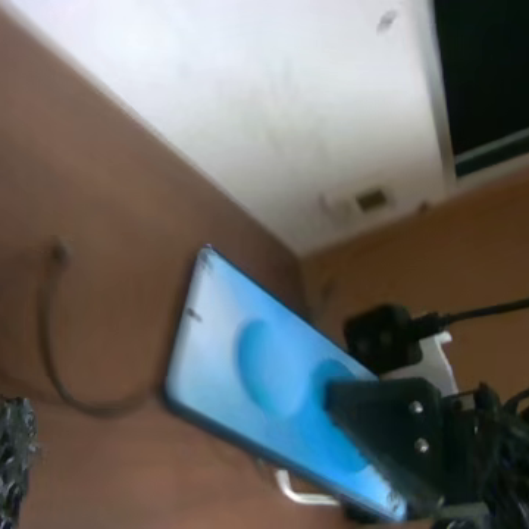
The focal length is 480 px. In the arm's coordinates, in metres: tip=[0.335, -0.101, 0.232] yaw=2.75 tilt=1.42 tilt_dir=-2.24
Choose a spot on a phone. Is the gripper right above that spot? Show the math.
Phone: pixel (256, 365)
Spot straight below the gripper: left of the image
Gap right in the image ~ 0.069 m
Gap up in the image ~ 0.069 m
Image right, in the arm's axes = (cos(yaw), sin(yaw)) = (cos(2.75), sin(2.75)) = (-0.924, 0.382)
Image up, in the arm's axes = (-sin(yaw), cos(yaw)) = (-0.382, -0.924)
Move = gap right * image right + gap up * image up = 0.069 * (-0.924, 0.382) + 0.069 * (-0.382, -0.924) = (-0.090, -0.037) m
New position = tip + move = (0.335, -0.101) + (-0.090, -0.037) = (0.245, -0.138) m
Distance to move = sqrt((-0.090)**2 + (-0.037)**2) = 0.097 m
Lined up (within 0.02 m)? 0.097 >= 0.02, so no
